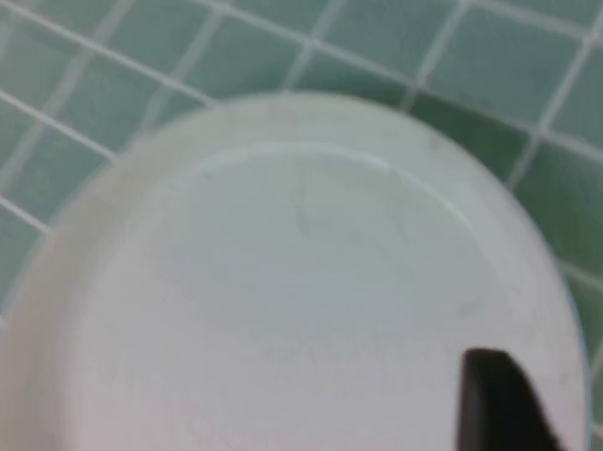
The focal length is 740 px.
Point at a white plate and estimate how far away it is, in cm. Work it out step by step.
Position in the image: (257, 301)
Edge pixels: (23, 287), (563, 287)
Size in the image = 563 - 23 = 540 px
Actual size ≈ 20.2 cm
Depth = focal length * actual size / size in the image = 740 * 20.2 / 540 = 27.7 cm
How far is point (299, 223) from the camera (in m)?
0.282
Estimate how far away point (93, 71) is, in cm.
33.8
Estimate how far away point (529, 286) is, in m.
0.242
